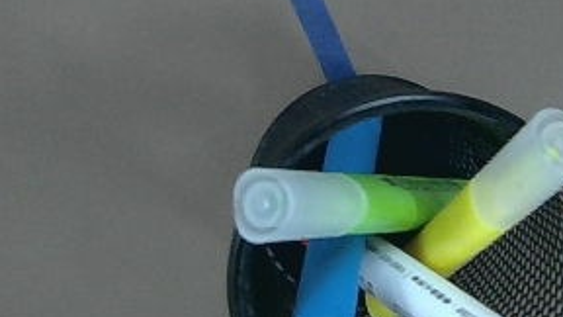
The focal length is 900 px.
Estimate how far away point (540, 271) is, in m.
0.252
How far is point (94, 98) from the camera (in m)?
0.302
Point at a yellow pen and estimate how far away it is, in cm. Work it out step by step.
Pixel: (554, 147)
Edge pixels: (479, 170), (522, 216)
Size in pixels = sqrt((522 - 479)^2 + (216 - 170)^2) = 63 px
Actual size ≈ 1.5 cm
Depth = focal length * actual size / size in pixels = 900 * 1.5 / 63 = 21.4 cm
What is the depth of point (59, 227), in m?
0.304
